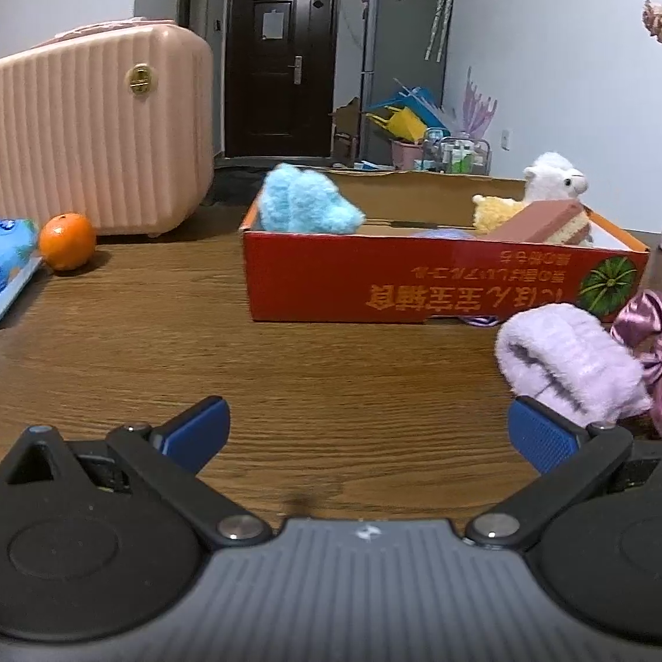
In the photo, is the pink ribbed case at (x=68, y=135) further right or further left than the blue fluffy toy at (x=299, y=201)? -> Left
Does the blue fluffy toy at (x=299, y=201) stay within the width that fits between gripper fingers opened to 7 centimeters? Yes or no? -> Yes
